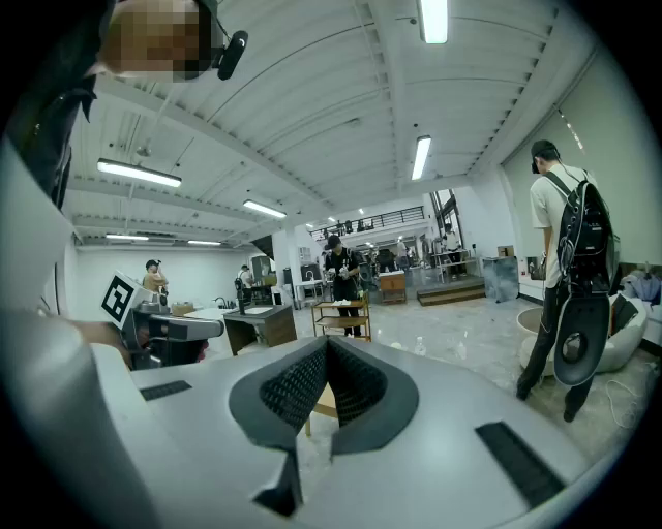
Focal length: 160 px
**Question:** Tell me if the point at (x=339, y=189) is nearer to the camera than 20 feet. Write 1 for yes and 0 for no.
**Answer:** 1

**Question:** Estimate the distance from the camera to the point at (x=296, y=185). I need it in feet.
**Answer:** 8.9 feet

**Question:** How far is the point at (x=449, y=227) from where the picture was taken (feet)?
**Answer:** 12.2 feet

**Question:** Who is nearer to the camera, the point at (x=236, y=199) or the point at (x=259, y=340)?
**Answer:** the point at (x=259, y=340)

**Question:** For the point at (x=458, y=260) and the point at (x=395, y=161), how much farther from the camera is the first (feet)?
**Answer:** 3.1 feet

